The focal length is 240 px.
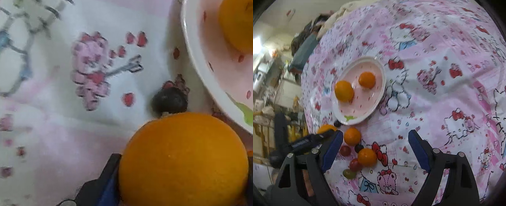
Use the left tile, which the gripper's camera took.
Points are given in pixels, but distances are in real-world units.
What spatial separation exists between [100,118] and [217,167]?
95mm

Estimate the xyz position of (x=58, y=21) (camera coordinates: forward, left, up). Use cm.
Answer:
(16.0, 5.1, 5.7)

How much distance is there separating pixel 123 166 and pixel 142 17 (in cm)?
11.9

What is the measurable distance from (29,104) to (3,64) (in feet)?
0.112

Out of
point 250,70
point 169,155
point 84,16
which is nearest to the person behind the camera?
point 169,155

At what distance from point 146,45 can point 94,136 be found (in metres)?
0.077

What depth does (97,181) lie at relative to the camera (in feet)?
0.325

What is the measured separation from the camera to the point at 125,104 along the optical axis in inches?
6.61

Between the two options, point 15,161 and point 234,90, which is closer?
point 15,161

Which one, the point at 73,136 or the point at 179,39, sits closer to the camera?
the point at 73,136

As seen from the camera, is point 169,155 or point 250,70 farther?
point 250,70

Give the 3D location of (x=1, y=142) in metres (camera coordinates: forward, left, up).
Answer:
(0.143, 0.085, -0.026)

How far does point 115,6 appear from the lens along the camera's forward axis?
170 mm

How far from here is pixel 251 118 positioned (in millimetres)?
163

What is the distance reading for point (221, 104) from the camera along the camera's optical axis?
155 mm

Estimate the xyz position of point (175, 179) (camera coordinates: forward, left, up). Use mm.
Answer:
(86, -18, -29)

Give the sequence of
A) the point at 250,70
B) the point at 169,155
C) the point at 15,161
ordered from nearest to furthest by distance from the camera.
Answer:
the point at 169,155 < the point at 15,161 < the point at 250,70

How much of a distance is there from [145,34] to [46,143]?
10.5 cm

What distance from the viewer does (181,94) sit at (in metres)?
0.169

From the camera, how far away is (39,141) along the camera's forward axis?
150mm

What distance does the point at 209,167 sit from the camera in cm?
8.5

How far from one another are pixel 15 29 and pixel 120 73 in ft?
0.284

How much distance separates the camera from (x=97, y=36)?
166 mm
